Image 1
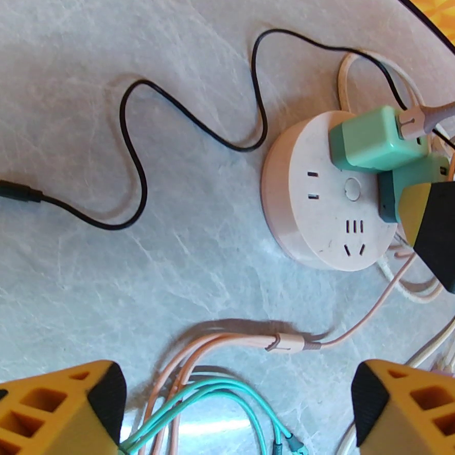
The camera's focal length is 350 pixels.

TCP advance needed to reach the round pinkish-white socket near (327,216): 0.102 metres
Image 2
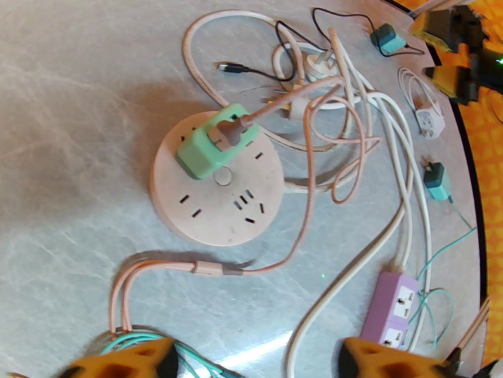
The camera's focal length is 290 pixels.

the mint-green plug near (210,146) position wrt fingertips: 0.013 metres left, 0.038 metres up, 0.098 metres forward
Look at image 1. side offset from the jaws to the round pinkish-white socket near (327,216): 0.065 metres right
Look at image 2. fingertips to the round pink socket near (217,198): 0.123 metres
